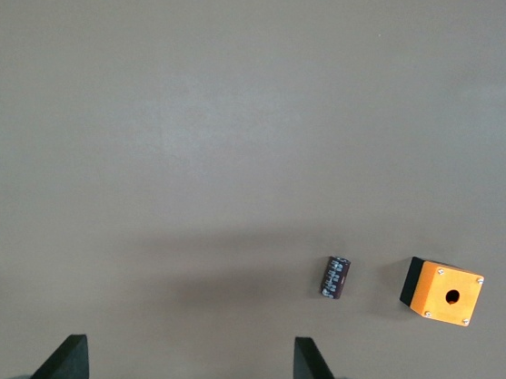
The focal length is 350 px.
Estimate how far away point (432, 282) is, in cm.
50.2
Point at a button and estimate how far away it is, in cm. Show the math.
Pixel: (452, 296)
Opposite edges: (433, 318), (449, 265)
Size in the image = √((449 − 433)² + (318 − 265)²) = 55 px
Real size ≈ 8.1 cm
Distance = focal length × real size / size in the image = 350 × 8.1 / 55 = 51.5 cm
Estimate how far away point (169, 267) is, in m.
0.55
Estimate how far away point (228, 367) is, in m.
0.58
